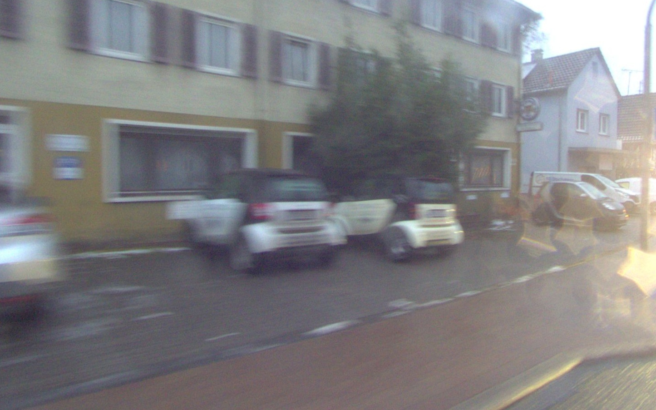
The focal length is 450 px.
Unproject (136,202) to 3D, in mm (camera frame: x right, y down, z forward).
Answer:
(-3952, -45, 9411)

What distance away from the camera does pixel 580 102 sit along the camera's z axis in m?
24.6

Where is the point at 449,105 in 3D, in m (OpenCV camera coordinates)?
(2.90, -2.29, 10.62)

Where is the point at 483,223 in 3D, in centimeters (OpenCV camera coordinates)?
(469, 53, 1354)

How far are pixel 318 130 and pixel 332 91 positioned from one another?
52.5 inches

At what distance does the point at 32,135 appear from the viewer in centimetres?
828

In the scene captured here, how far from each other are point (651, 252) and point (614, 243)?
3.62 ft

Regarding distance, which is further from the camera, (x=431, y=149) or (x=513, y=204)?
(x=513, y=204)

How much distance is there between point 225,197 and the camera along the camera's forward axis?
723 centimetres

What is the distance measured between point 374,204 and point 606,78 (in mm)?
24960

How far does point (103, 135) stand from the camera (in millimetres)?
8971

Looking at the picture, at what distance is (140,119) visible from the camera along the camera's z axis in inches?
368

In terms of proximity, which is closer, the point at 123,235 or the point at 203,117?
the point at 123,235

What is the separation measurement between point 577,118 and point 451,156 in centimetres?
1794

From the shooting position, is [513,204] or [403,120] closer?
[403,120]

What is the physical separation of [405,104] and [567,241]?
508 cm

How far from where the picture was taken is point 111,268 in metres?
6.86

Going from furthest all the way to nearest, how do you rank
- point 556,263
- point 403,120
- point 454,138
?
point 454,138, point 403,120, point 556,263

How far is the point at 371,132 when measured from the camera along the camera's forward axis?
10191mm

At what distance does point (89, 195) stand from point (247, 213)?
4.12 m

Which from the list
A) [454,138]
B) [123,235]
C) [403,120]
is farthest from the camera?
[454,138]

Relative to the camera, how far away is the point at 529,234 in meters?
12.3

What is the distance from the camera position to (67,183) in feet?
28.4
